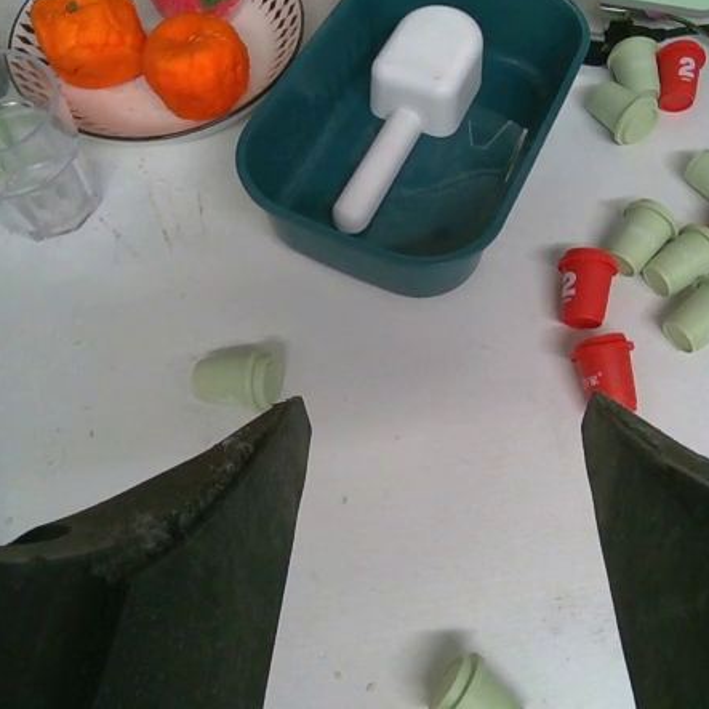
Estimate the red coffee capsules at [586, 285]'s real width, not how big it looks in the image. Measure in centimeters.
2.9 cm.
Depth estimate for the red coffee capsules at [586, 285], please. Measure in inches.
14.5 in.
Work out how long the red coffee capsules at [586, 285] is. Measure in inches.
1.9 in.
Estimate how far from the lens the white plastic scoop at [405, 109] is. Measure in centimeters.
43.1 cm.
